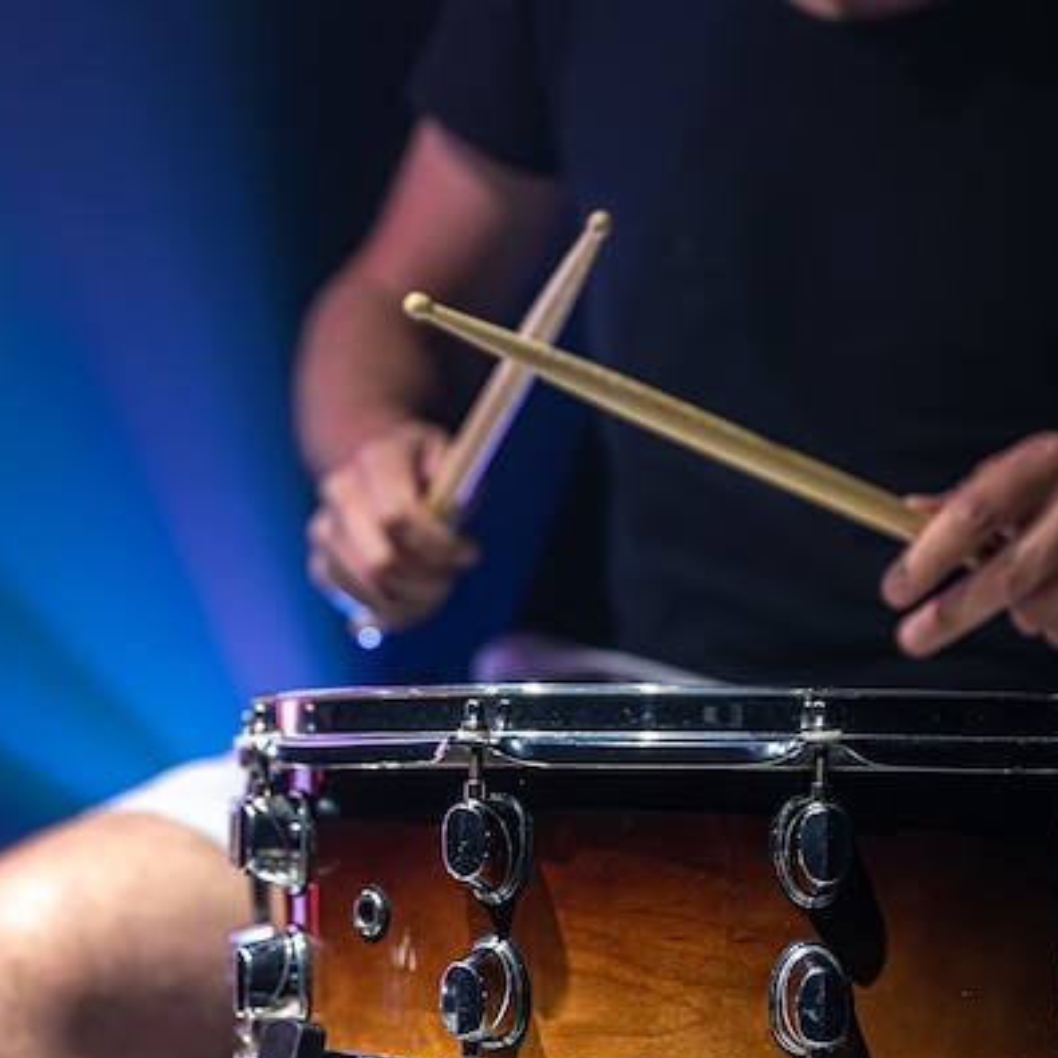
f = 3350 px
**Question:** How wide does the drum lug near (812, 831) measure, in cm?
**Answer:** ~3 cm

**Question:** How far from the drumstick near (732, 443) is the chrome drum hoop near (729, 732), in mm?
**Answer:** ~221 mm

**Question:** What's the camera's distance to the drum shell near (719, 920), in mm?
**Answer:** ~1286 mm

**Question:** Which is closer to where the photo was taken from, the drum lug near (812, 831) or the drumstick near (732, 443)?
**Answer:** The drum lug

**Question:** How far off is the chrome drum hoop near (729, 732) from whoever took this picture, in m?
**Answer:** ~1.27 m

